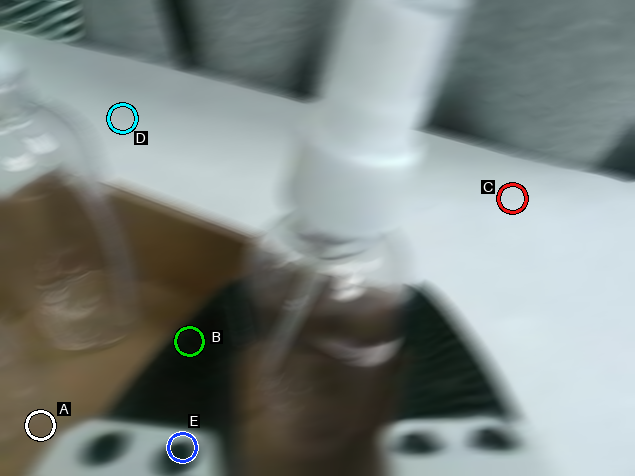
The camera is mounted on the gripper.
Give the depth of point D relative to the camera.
29.9 cm.
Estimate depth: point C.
28.2 cm.
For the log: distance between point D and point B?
24.4 cm.
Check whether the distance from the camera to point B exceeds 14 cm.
No.
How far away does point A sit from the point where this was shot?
16.6 cm.
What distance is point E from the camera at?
7.3 cm.
